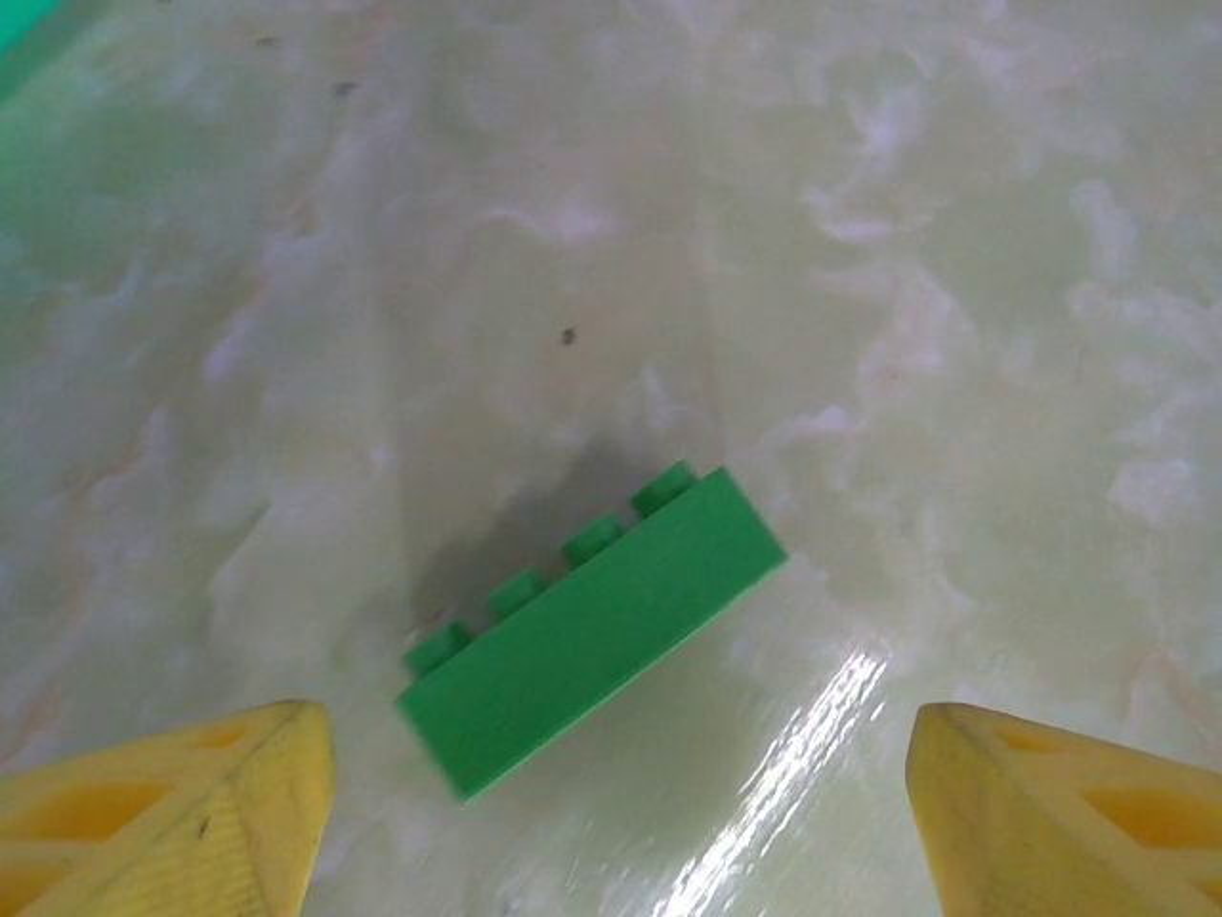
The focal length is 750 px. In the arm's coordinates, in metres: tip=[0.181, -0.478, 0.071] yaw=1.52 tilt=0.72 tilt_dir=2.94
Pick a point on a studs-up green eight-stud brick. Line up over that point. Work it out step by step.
Studs-up green eight-stud brick: pixel (489, 698)
Where the gripper would land: (602, 678)
Error right in the picture: about -0.017 m
Error up in the picture: about -0.003 m
Picture right, in the arm's axes = (cos(yaw), sin(yaw)) = (cos(1.52), sin(1.52)) = (0.051, 0.999)
Picture up, in the arm's axes = (-sin(yaw), cos(yaw)) = (-0.999, 0.051)
Move = error right * picture right + error up * picture up = -0.017 * (0.051, 0.999) + (-0.003) * (-0.999, 0.051) = (0.002, -0.017) m
Goal = tip + move = (0.181, -0.478) + (0.002, -0.017) = (0.183, -0.495) m
Distance to move = sqrt(0.002^2 + (-0.017)^2) = 0.017 m
Already lined up (within 0.02 m)? 0.017 < 0.02, so yes
